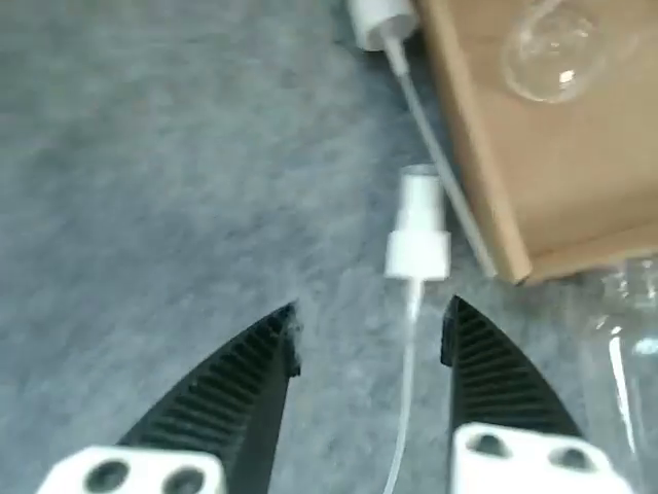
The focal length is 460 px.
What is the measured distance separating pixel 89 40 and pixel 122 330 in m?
0.128

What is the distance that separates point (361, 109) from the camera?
18.8cm

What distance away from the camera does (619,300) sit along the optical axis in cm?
17.6

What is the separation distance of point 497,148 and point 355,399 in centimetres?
11.5

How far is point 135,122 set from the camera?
20.2 cm

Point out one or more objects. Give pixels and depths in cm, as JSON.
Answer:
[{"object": "cardboard box", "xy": [514, 175], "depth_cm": 17.7}]

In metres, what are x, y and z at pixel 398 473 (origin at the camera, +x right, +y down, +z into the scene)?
(0.029, 0.093, 0.190)

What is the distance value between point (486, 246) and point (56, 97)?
19.3 cm

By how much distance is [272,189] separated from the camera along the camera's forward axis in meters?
0.194

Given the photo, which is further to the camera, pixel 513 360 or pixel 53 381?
pixel 53 381

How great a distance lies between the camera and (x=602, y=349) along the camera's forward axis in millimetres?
177

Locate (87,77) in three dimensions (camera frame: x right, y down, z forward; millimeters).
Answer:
(-105, -74, 205)

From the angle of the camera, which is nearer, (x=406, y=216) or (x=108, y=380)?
(x=406, y=216)

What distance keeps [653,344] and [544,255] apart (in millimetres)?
55

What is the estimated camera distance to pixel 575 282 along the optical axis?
178 mm

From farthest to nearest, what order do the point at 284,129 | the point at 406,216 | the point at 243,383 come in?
the point at 284,129, the point at 406,216, the point at 243,383

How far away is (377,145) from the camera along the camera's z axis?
18.7 cm

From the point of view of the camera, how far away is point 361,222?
7.44 inches
